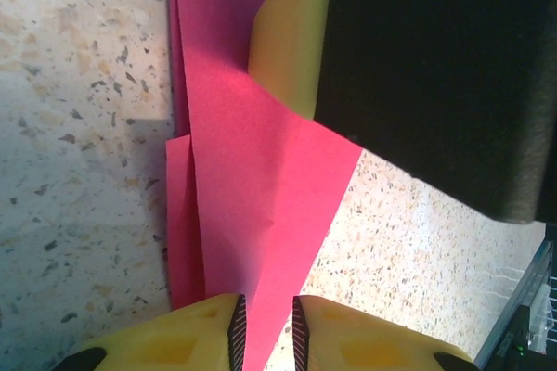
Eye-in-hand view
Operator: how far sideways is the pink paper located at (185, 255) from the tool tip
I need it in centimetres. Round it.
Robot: Left: 2 centimetres.
